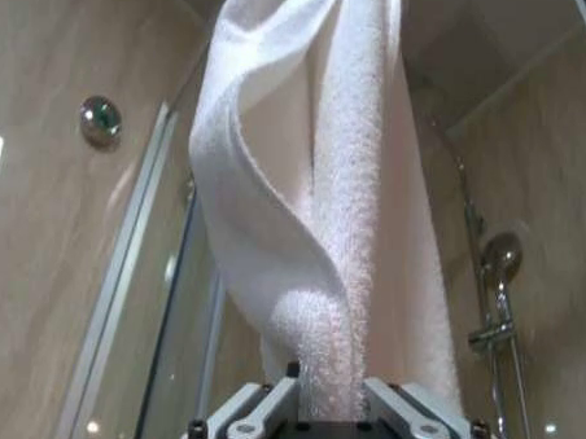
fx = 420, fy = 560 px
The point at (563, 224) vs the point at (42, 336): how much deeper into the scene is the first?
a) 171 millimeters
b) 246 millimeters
b
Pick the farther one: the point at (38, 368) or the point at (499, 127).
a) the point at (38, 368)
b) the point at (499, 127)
b
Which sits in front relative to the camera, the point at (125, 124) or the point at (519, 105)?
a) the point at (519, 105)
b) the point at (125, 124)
b
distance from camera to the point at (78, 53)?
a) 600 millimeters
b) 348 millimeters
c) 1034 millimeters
c
